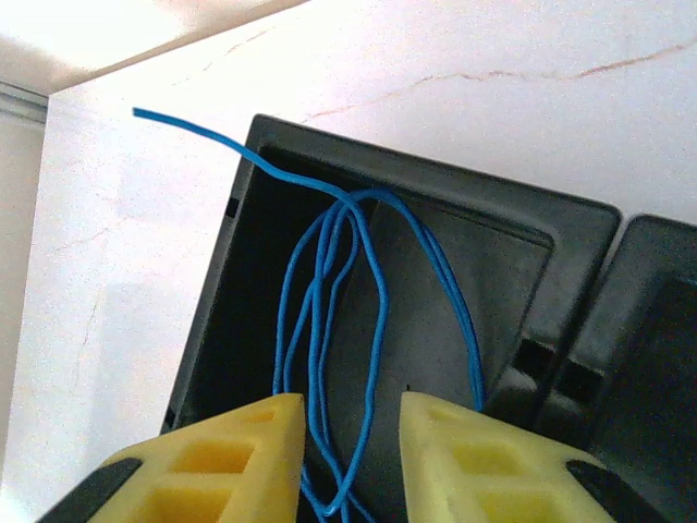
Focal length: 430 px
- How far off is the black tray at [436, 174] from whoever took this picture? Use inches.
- Estimated at 4.4in.
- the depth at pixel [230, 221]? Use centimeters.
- Approximately 15.7cm.
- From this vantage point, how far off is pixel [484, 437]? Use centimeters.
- It's about 7.1cm away.
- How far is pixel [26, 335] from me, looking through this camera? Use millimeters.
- Approximately 509mm.
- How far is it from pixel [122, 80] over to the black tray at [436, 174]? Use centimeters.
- ~40.0cm
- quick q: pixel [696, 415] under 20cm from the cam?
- Yes
